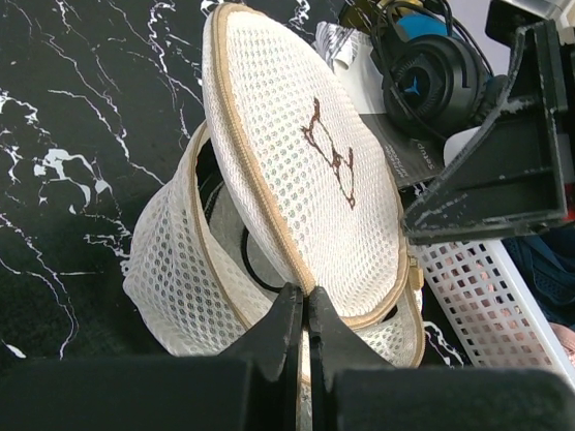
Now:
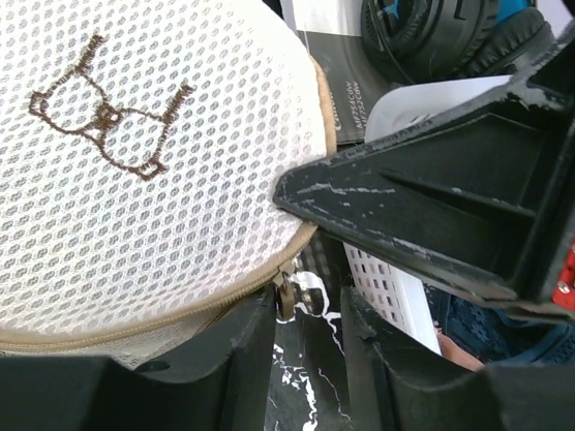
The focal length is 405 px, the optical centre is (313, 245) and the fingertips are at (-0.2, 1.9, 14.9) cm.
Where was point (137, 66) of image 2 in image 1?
[334, 126]
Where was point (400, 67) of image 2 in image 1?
[429, 127]
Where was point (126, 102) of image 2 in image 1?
[338, 150]
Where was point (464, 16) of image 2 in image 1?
[469, 85]
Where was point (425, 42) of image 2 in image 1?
[445, 107]
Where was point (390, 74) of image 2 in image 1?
[414, 135]
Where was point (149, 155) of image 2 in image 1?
[350, 191]
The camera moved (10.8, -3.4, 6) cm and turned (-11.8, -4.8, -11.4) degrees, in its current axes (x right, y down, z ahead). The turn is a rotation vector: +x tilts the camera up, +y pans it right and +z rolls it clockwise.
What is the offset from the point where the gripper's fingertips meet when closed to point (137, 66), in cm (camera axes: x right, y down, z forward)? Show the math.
Same point in image 1: (334, 126)
Lens distortion: small
Corrected for the turn = (334, 126) rotated by (11.8, 4.8, 11.4) degrees = (406, 38)
Shift in x = 406 - 137 = 269 px
Pixels from centre = 406 - 313 = 93 px
Depth = (focal length × move right - pixels from centre × move ahead) / shift = (405 × 10.8 - 93 × 6) / 269 = (4374 - 558) / 269 = 3816 / 269 = 14.2 cm
Right of the camera ≈ -6.3 cm
Down from the camera ≈ -6.4 cm
Offset = (right, down, depth) - fingertips = (-6.3, -6.4, 14.2) - (-0.2, 1.9, 14.9) = (-6.1, -8.3, -0.7) cm
Would the fingertips close on that exact spot? no
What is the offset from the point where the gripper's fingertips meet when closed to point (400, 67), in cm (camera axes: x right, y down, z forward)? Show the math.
Same point in image 1: (429, 127)
Lens distortion: small
Corrected for the turn = (429, 127) rotated by (11.8, 4.8, 11.4) degrees = (511, 57)
Shift in x = 511 - 400 = 111 px
Pixels from centre = 511 - 313 = 198 px
Depth = (focal length × move right - pixels from centre × move ahead) / shift = (405 × 10.8 - 198 × 6) / 111 = (4374 - 1188) / 111 = 3186 / 111 = 28.7 cm
Right of the camera = (x - centre x) × depth / focal length = (400 - 313) × 28.7 / 405 = 6.2 cm
Down from the camera = (y - centre y) × depth / focal length = (67 - 245) × 28.7 / 405 = -12.6 cm
Offset = (right, down, depth) - fingertips = (6.2, -12.6, 28.7) - (-0.2, 1.9, 14.9) = (6.4, -14.5, 13.8) cm
Would the fingertips close on that exact spot? no
